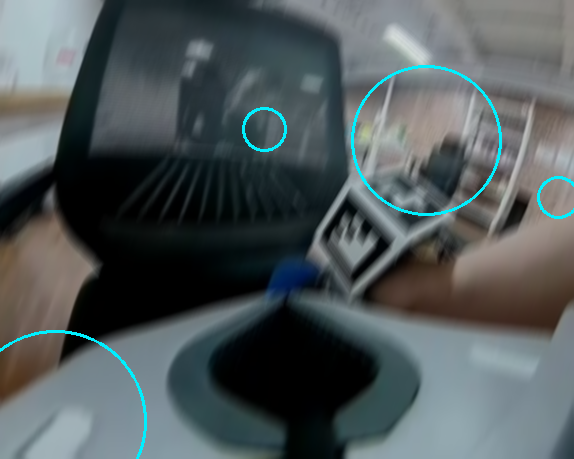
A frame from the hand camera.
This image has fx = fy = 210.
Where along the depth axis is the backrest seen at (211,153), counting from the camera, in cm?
30.4 cm.
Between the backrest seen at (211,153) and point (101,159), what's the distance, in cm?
16.3 cm.
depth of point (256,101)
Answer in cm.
31.3 cm.
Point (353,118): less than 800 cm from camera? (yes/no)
Yes.
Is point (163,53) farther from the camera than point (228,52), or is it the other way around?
Point (228,52).
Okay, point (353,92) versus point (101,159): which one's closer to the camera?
Point (101,159).
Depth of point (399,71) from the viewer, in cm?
359.8 cm.
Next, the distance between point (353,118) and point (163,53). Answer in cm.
564.4 cm.
